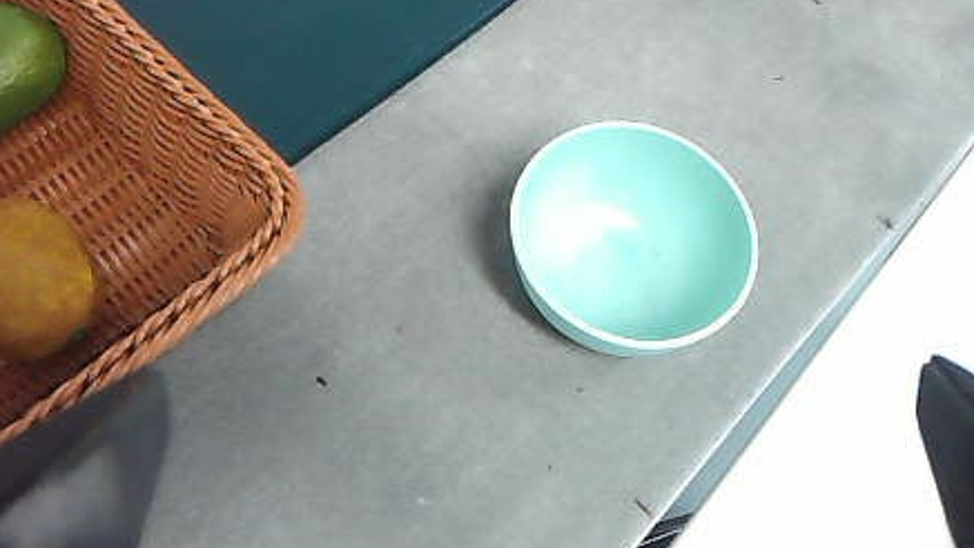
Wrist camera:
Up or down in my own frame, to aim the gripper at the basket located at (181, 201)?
down
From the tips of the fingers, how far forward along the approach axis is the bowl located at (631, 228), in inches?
15.1
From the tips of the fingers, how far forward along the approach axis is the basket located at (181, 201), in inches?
13.5
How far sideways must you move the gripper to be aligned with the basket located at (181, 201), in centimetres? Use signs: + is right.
-17.7
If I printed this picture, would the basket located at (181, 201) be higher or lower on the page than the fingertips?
higher
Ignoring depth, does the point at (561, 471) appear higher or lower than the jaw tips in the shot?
lower
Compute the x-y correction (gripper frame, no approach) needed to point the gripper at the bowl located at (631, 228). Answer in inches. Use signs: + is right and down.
[1.7, 6.2]
